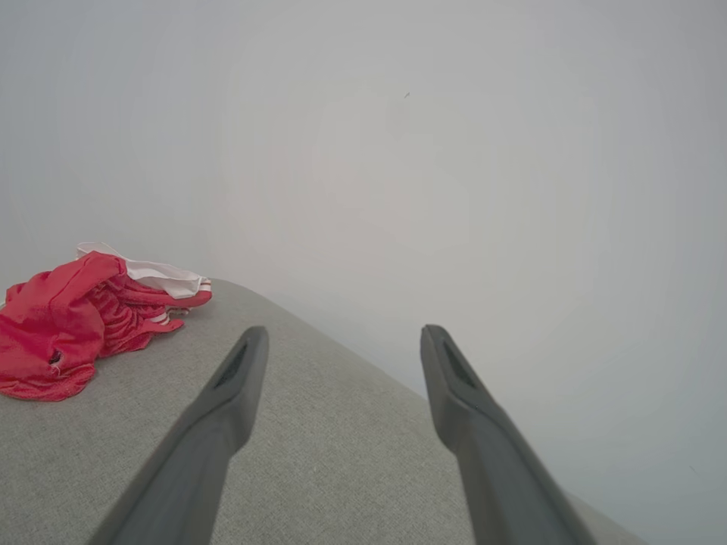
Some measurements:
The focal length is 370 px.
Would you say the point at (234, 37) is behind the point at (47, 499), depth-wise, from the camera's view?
Yes
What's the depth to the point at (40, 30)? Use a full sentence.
Along the camera's viewing axis, the point at (40, 30) is 626 millimetres out.
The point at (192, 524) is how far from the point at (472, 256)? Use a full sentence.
Measured in 3D, the distance from the point at (472, 256) to the point at (192, 524) is 510 millimetres.
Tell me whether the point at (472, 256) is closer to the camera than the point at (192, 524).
No
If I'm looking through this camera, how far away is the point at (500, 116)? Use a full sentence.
The estimated depth of the point at (500, 116) from the camera is 479 millimetres.
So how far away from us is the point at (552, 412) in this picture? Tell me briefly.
The depth of the point at (552, 412) is 509 millimetres.
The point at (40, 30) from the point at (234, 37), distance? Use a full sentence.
The actual distance between the point at (40, 30) and the point at (234, 37) is close to 362 millimetres.
